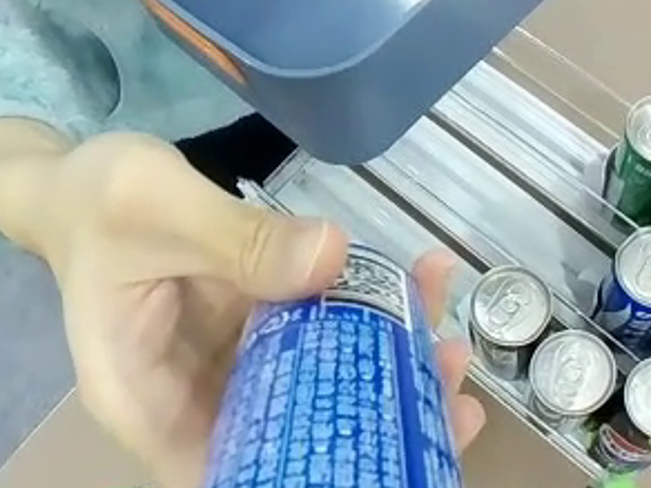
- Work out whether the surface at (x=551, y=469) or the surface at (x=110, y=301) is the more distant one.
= surface at (x=551, y=469)
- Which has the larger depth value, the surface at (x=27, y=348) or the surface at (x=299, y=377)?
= surface at (x=27, y=348)
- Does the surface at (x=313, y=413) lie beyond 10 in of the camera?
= no
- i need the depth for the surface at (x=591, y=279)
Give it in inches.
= 23.2
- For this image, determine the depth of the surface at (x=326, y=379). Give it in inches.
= 5.5
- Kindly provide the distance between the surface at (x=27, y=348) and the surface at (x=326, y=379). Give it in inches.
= 65.3
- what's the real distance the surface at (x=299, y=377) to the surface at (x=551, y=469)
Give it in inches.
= 18.5
